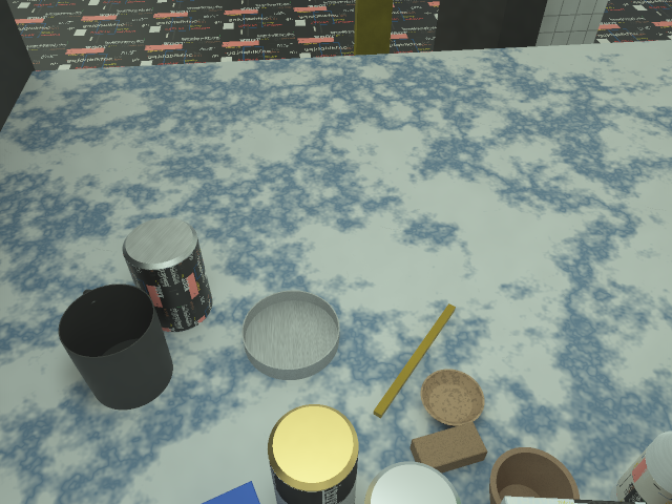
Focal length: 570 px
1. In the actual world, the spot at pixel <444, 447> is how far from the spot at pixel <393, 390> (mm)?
About 79 mm
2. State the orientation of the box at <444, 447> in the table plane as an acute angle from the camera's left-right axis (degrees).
About 17°
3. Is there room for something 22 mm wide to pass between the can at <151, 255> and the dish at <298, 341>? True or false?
True
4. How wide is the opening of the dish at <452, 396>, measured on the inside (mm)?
About 58 mm
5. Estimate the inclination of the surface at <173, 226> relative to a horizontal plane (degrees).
About 0°
